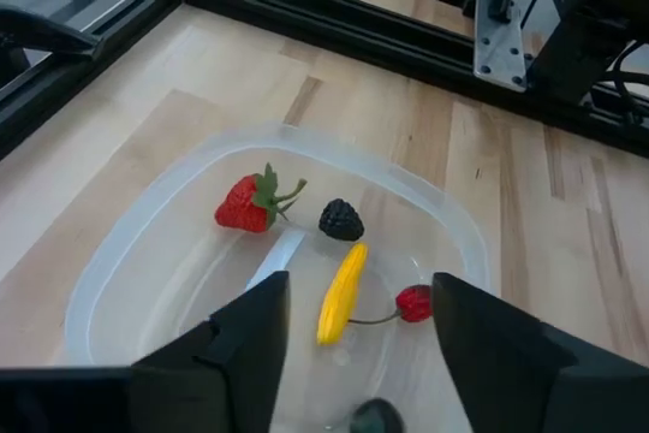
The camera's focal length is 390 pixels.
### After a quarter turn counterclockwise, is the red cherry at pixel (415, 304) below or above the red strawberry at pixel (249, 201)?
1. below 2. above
2.

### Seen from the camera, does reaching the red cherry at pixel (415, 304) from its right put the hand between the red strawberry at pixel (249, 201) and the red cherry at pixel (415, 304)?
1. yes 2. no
2.

